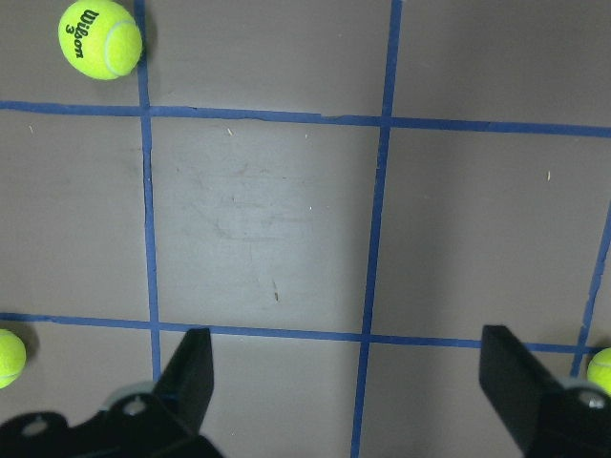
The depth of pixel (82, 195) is 467 millimeters.
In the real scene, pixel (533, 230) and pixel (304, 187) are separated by 241 millimeters, point to point.
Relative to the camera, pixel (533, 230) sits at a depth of 462 millimeters.
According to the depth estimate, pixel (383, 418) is 530 millimeters from the camera.
